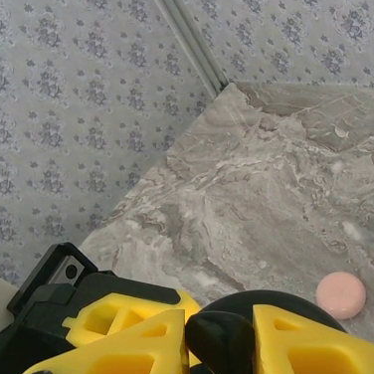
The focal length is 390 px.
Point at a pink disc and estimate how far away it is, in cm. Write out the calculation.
Location: (340, 296)
Endpoints: (322, 279), (361, 309)
Apparent size = sqrt((361 - 322)^2 + (309 - 279)^2) = 49 px
Real size ≈ 4.7 cm
Distance from the camera = focal length * real size / apparent size = 390 * 4.7 / 49 = 37.4 cm
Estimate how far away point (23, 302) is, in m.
0.15
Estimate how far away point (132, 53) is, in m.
0.77
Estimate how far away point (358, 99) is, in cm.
61.3
